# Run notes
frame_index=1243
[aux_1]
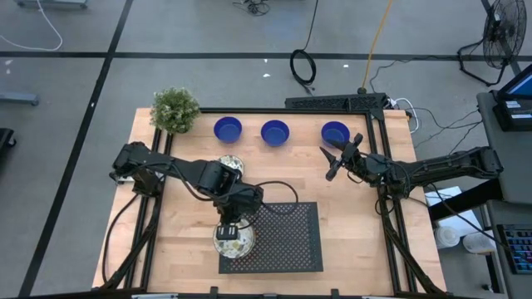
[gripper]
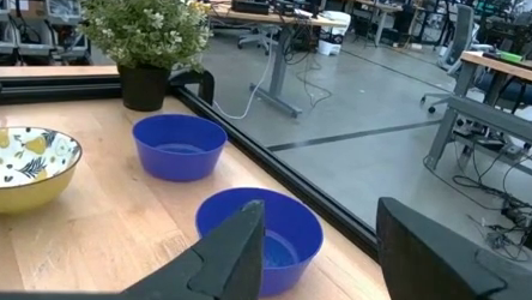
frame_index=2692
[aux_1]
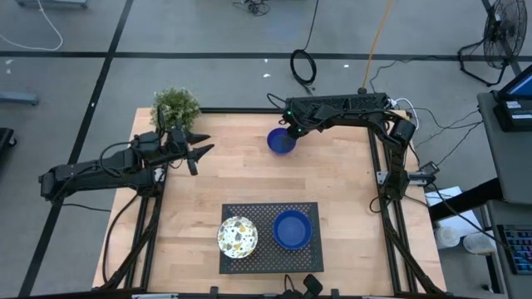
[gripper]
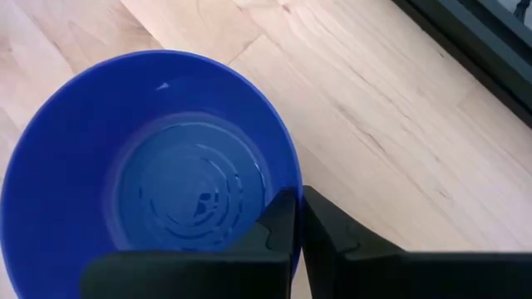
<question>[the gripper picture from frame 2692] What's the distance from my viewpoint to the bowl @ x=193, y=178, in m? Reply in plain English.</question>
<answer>The camera is 0.14 metres from the bowl @ x=193, y=178.</answer>
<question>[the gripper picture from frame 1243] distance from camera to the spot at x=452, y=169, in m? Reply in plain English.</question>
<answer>It's roughly 2.79 metres from the lens.</answer>
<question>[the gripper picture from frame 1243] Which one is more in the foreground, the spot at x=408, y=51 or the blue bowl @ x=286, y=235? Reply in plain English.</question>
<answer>Closer: the blue bowl @ x=286, y=235</answer>
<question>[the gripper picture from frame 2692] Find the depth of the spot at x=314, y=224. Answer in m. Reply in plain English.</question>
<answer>Close to 0.08 metres.</answer>
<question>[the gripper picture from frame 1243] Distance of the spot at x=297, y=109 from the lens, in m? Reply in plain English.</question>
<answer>The spot at x=297, y=109 sits about 3.25 metres away.</answer>
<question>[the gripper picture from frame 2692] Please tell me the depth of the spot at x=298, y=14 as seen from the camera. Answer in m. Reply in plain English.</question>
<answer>About 0.15 metres.</answer>
